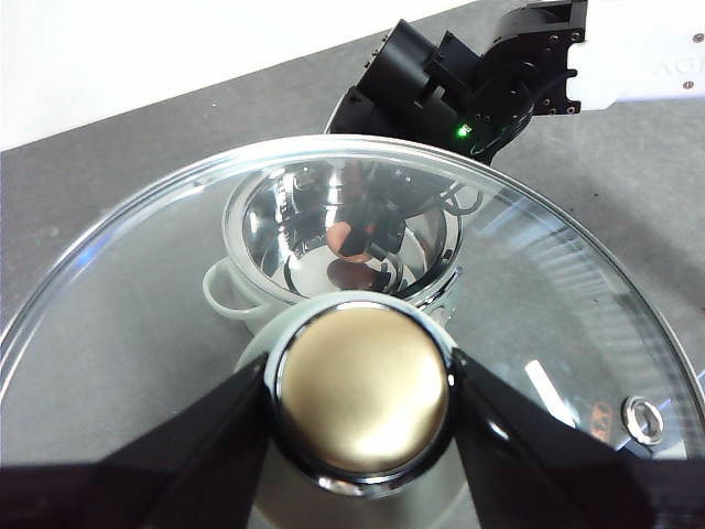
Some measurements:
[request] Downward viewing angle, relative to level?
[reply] 52 degrees
